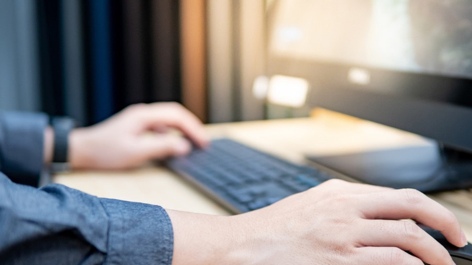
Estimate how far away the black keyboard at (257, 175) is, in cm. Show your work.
Endpoints: (165, 162), (329, 178)
Actual span ≈ 22.6 cm
Span in the image = √((329 − 165)² + (178 − 162)²) = 165 px
Focal length ≈ 470 px
Distance from the camera = focal length × actual span ÷ span in the image = 470 × 22.6 ÷ 165 = 64.4 cm
